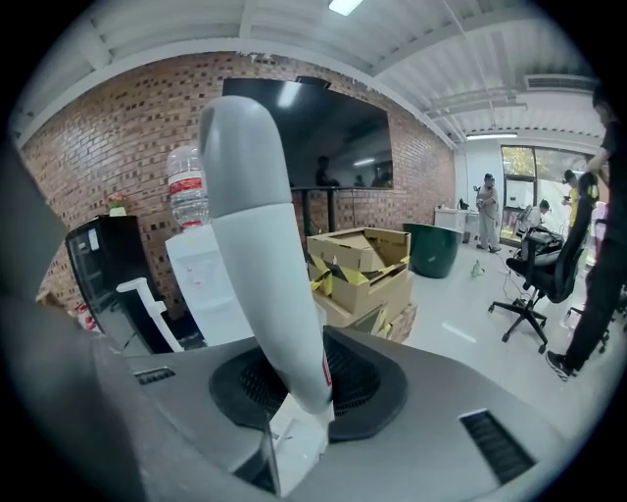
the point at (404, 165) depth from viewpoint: 1881 millimetres
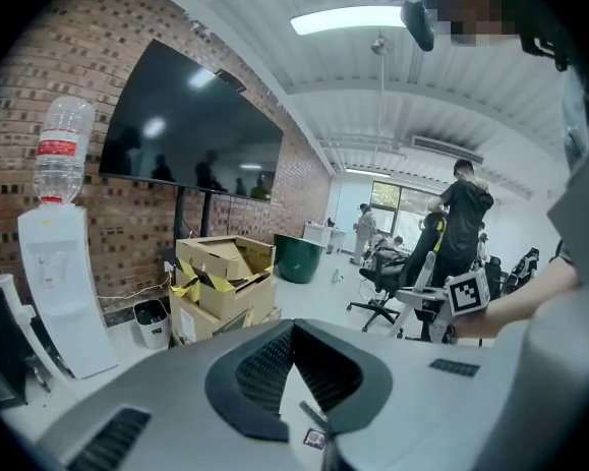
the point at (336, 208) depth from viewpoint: 5299 millimetres
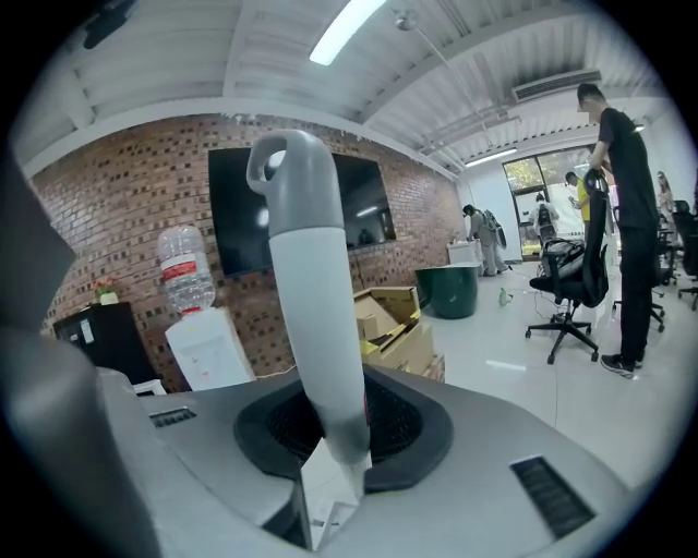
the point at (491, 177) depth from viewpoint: 3139 millimetres
